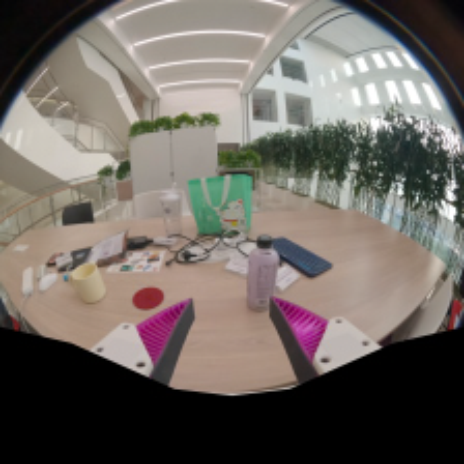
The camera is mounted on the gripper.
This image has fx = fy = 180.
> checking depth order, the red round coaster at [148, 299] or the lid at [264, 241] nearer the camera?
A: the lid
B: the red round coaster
A
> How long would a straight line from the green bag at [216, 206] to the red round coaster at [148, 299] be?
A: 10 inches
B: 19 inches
B
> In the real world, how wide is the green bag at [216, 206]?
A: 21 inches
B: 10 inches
B
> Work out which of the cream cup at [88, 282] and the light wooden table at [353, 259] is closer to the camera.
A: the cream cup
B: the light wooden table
A
